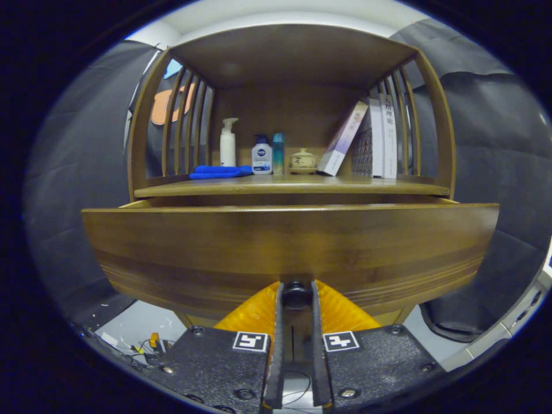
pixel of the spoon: Spoon not found
farther from viewpoint point (345, 87) vs point (345, 258): point (345, 87)
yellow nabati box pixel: Not visible
white pump bottle position in the image: (227, 142)
